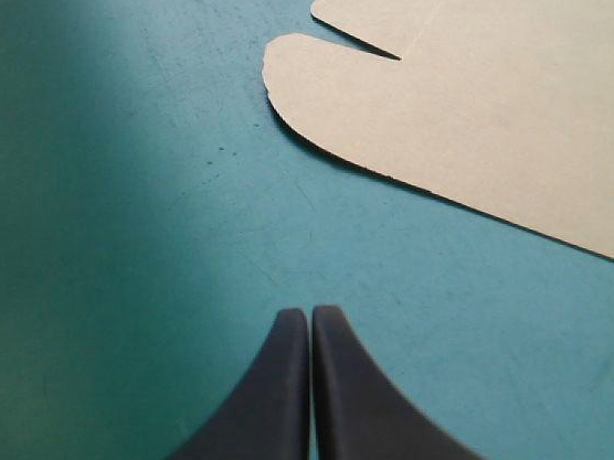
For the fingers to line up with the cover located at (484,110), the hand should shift 11.2 cm to the right.
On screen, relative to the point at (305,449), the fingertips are higher.
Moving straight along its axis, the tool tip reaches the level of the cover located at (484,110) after 23.4 cm.
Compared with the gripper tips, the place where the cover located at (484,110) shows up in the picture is higher.
